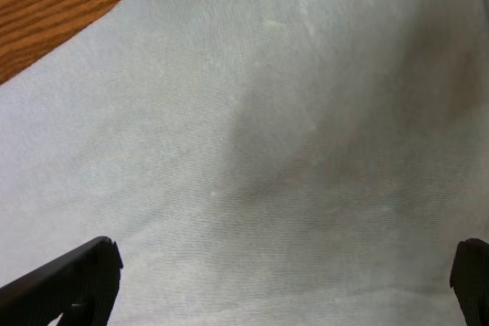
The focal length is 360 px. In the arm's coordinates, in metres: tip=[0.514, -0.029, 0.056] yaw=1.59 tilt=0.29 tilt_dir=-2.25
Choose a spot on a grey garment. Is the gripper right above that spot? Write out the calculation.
Grey garment: pixel (307, 119)
Where the gripper would land: (317, 176)
Offset right in the image: about -0.005 m
Offset up in the image: about 0.024 m
Image right, in the arm's axes = (cos(yaw), sin(yaw)) = (cos(1.59), sin(1.59)) = (-0.019, 1.000)
Image up, in the arm's axes = (-sin(yaw), cos(yaw)) = (-1.000, -0.019)
Move = offset right * image right + offset up * image up = -0.005 * (-0.019, 1.000) + 0.024 * (-1.000, -0.019) = (-0.024, -0.005) m
Target = tip + move = (0.514, -0.029) + (-0.024, -0.005) = (0.490, -0.034) m
Length of the move = sqrt((-0.024)^2 + (-0.005)^2) = 0.025 m
Lined up (within 0.02 m)? 0.025 >= 0.02, so no
